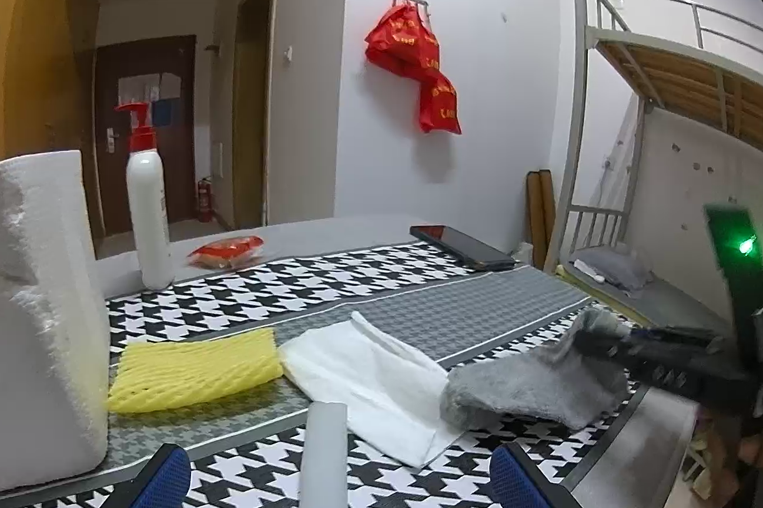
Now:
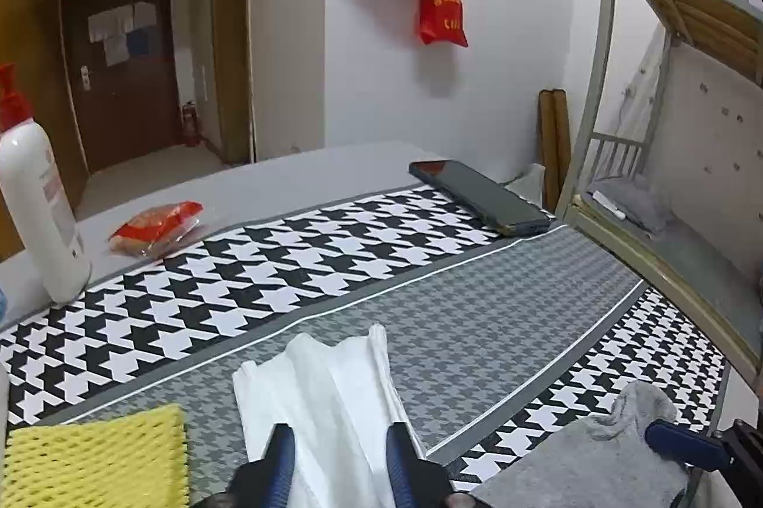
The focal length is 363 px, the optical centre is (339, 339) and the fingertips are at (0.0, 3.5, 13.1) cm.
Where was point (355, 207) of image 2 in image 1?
[372, 252]
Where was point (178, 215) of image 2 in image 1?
[248, 243]
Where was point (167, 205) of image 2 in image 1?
[237, 237]
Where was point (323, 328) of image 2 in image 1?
[358, 308]
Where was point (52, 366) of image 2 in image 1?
[152, 322]
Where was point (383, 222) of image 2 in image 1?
[392, 261]
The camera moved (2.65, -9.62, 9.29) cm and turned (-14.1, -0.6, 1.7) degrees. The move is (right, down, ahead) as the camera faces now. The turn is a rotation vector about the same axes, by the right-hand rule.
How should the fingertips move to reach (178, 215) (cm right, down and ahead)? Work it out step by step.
Match in image 1: (248, 243)
Lens distortion: too large to triangulate
Estimated depth: about 25.7 cm
Right of the camera: about -12.9 cm
Down from the camera: about -9.9 cm
From the fingertips = (right, down, depth) - fingertips = (-12.9, -9.9, 25.7) - (0.0, 3.5, 13.1) = (-12.9, -13.4, 12.6) cm
Is that point where the fingertips would close? no
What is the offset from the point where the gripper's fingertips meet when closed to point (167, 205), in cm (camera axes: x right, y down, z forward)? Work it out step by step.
Match in image 1: (237, 237)
Lens distortion: too large to triangulate
Estimated depth: about 26.5 cm
Right of the camera: about -14.4 cm
Down from the camera: about -11.3 cm
From the fingertips = (right, down, depth) - fingertips = (-14.4, -11.3, 26.5) - (0.0, 3.5, 13.1) = (-14.4, -14.8, 13.4) cm
Is that point where the fingertips would close? no
